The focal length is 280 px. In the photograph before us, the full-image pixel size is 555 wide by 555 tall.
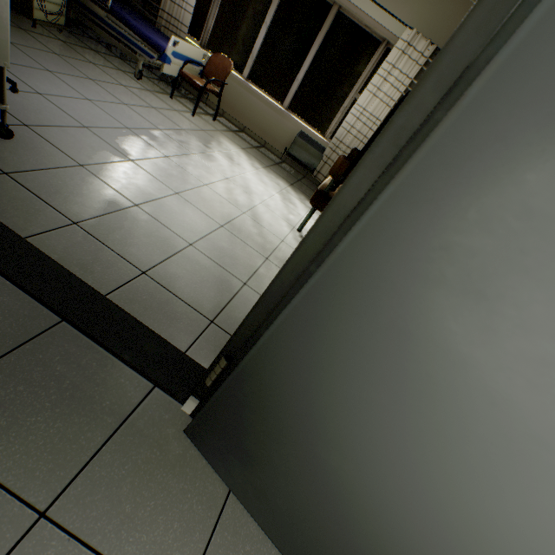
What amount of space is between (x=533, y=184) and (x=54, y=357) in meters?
1.53

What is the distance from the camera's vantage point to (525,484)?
1.77ft

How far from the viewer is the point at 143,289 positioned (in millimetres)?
1575

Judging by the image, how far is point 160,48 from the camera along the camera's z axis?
12.7ft

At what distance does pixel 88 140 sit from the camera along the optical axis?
7.73 ft

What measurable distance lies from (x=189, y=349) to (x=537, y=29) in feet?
5.03

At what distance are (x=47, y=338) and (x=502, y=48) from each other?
1591 millimetres

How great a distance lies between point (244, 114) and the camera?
209 inches

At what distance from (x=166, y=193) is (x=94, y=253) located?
1028mm

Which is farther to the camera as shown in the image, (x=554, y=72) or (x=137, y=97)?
(x=137, y=97)

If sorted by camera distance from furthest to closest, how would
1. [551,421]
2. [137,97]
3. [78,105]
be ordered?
[137,97] > [78,105] > [551,421]

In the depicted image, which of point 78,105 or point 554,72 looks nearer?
point 554,72

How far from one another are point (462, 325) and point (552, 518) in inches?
16.3

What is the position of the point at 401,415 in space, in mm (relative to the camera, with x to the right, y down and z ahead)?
(283, 316, 635)

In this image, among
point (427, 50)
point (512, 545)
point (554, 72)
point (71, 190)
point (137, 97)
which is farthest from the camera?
point (427, 50)

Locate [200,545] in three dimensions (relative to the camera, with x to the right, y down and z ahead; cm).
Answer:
(-26, 92, 95)

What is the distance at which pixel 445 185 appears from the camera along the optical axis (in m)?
0.48

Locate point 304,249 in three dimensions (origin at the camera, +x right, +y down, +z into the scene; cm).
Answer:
(7, -8, 74)

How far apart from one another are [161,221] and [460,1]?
5.13 m

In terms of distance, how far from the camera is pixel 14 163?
1735 millimetres

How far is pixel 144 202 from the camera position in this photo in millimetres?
2152

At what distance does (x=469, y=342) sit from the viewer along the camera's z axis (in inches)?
20.6

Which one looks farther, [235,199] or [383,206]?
[235,199]
